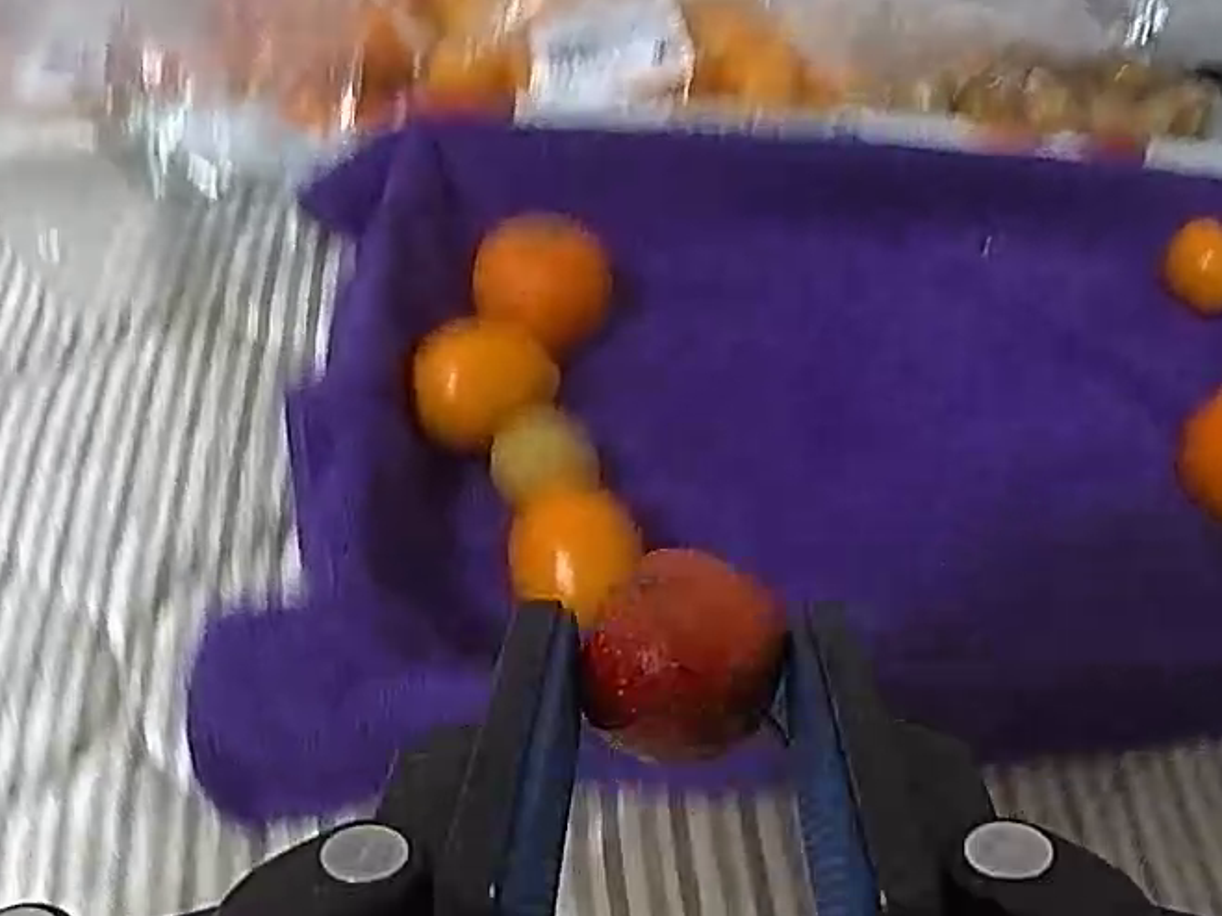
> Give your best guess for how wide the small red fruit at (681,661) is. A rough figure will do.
roughly 2cm
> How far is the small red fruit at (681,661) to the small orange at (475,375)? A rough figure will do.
19cm or so.
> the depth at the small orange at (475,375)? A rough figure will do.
Roughly 29cm.
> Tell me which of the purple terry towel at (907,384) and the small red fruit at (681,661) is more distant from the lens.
My answer is the purple terry towel.
